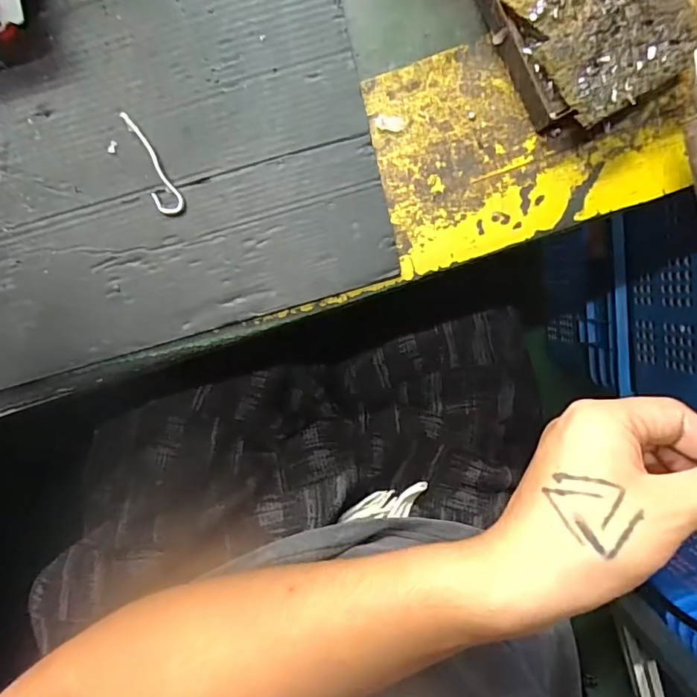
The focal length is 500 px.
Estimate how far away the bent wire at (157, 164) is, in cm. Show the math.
Endpoints: (119, 112), (181, 214)
Actual size ≈ 5.3 cm
Apparent size = √((181 − 119)² + (214 − 112)²) = 119 px
Depth = focal length × actual size ÷ apparent size = 500 × 5.3 ÷ 119 = 22.3 cm
